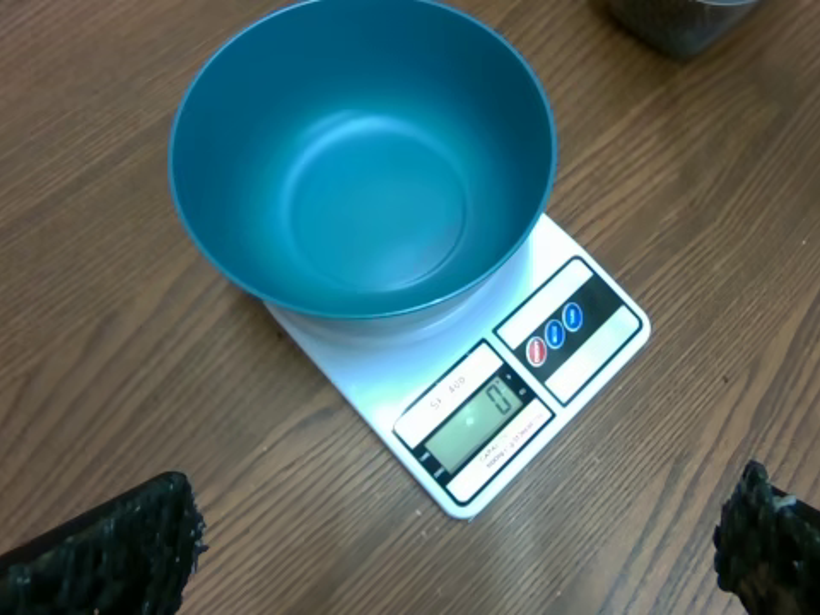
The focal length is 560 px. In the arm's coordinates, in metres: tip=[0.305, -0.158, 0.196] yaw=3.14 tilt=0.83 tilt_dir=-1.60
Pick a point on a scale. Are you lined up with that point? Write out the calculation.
Scale: at (579, 325)
Going straight down, the gripper lands at: (454, 517)
Offset right in the picture ≈ 0.067 m
Offset up in the picture ≈ 0.099 m
Picture right, in the arm's axes = (cos(yaw), sin(yaw)) = (cos(3.14), sin(3.14)) = (-1.000, 0.002)
Picture up, in the arm's axes = (-sin(yaw), cos(yaw)) = (-0.002, -1.000)
Move = offset right × picture right + offset up × picture up = 0.067 × (-1.000, 0.002) + 0.099 × (-0.002, -1.000) = (-0.067, -0.099) m
New position = tip + move = (0.305, -0.158) + (-0.067, -0.099) = (0.238, -0.257) m
Length of the move = √((-0.067)² + (-0.099)²) = 0.120 m
Lined up (within 0.02 m)? 0.120 ≥ 0.02, so no
